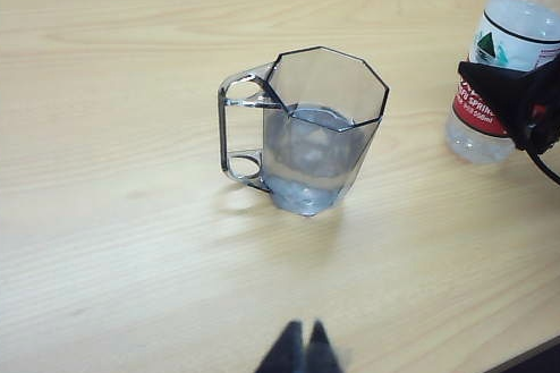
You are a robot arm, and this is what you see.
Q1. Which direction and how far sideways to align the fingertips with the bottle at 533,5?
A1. Estimate: 0.131 metres to the right.

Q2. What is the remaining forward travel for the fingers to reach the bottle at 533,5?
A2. Estimated 0.297 metres.

